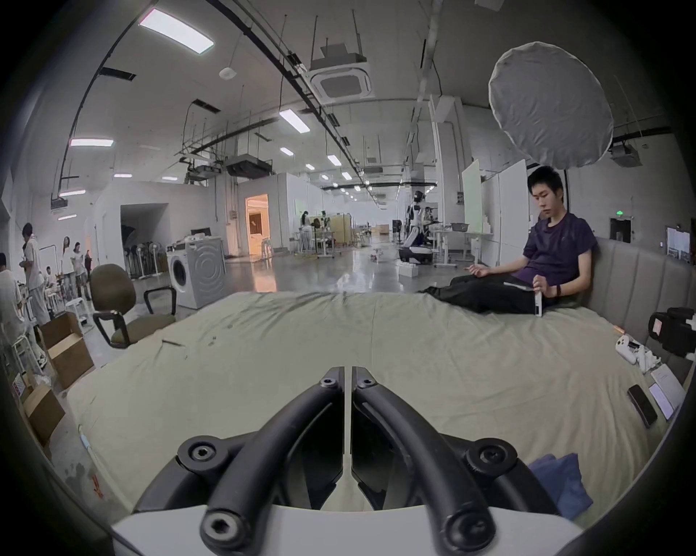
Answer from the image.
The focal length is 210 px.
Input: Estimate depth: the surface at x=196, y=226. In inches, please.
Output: 229.1 in
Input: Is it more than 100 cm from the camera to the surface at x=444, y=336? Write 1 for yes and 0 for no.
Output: 0
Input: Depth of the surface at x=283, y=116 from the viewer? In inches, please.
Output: 133.3 in
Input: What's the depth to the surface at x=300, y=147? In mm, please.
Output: 6512 mm
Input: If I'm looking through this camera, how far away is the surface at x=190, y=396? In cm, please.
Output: 34.0 cm
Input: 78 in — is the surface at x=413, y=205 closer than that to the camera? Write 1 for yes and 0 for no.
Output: 0
